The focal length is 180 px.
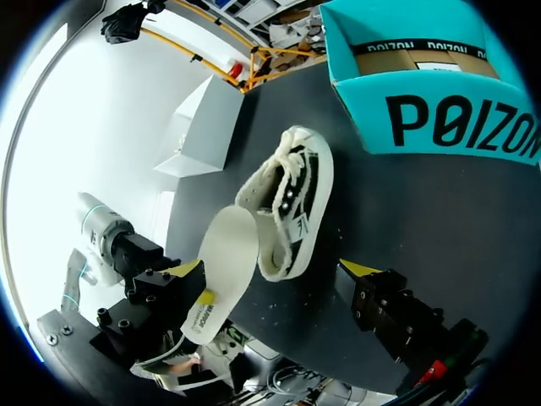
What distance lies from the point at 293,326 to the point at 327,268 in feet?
0.421

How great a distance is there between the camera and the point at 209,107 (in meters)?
0.446

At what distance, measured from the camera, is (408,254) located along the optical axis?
0.181 meters

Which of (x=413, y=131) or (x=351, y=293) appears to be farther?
(x=413, y=131)

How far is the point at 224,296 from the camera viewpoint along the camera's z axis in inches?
8.47

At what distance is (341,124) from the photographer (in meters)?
0.289

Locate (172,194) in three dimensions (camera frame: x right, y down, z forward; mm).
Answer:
(-758, -47, 1225)

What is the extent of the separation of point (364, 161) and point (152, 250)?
36.1 centimetres

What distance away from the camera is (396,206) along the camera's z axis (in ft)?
0.678

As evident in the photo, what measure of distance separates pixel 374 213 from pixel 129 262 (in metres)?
0.369

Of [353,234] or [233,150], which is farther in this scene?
[233,150]

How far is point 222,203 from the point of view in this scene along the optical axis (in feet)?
1.527

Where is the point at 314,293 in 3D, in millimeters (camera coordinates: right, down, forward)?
(69, 149, 254)

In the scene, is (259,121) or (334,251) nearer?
(334,251)

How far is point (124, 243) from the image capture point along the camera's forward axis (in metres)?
0.202

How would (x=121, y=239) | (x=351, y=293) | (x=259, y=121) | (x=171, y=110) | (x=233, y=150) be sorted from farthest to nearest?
(x=171, y=110) → (x=233, y=150) → (x=259, y=121) → (x=121, y=239) → (x=351, y=293)

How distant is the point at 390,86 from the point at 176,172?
72.3cm

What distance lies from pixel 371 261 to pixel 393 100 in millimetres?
206

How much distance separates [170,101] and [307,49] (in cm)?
153.3

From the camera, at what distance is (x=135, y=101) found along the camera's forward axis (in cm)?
107.6

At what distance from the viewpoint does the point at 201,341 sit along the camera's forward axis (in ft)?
0.656

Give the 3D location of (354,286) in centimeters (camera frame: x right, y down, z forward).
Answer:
(4.4, 4.5, 8.0)

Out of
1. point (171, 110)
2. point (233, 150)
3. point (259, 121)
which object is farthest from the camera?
point (171, 110)
